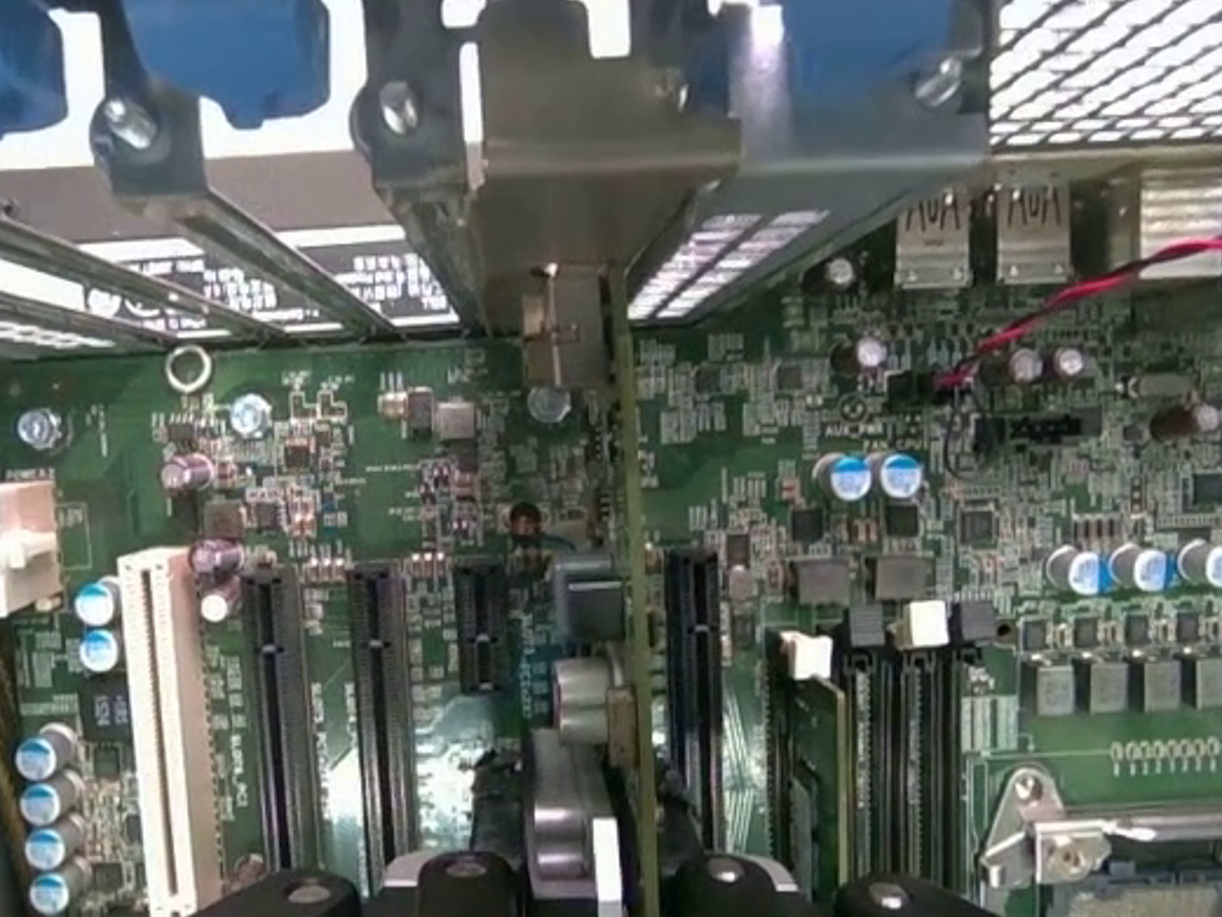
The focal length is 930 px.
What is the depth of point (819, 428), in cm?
18.0
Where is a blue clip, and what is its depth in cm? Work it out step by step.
Location: (223, 31)
Opposite edges: (130, 31), (329, 31)
Apparent size = 329 - 130 = 199 px
Physical size: about 1.3 cm
Depth = focal length * physical size / apparent size = 930 * 1.3 / 199 = 6.1 cm
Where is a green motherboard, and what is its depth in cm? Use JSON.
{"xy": [411, 524], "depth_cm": 18.2}
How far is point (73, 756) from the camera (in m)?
0.184
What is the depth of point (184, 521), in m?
0.182
